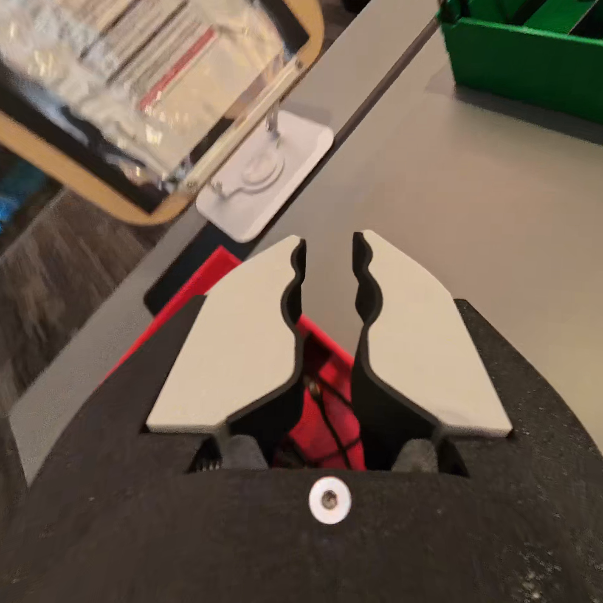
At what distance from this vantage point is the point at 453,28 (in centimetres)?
34.9

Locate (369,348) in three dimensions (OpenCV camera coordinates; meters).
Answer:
(0.016, 0.010, 0.079)

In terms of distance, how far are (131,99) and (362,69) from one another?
1.234ft

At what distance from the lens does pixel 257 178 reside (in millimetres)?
526

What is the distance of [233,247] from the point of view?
0.52m

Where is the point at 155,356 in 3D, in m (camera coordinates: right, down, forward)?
(-0.032, 0.011, 0.081)

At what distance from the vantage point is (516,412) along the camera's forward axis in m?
0.07

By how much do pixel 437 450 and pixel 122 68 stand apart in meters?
0.41

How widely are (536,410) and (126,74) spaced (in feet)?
1.37

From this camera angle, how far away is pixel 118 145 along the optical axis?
0.35m

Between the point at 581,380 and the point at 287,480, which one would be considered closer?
the point at 287,480

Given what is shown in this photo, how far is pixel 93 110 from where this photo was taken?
33.0cm

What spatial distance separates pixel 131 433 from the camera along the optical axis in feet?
0.22

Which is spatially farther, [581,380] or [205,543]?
[581,380]

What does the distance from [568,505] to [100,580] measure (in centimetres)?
6.5

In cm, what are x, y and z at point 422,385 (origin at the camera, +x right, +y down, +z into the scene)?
(2.5, 1.7, 7.1)

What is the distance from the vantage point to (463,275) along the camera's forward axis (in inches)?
13.91

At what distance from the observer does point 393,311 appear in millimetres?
88

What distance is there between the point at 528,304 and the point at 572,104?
23.8cm
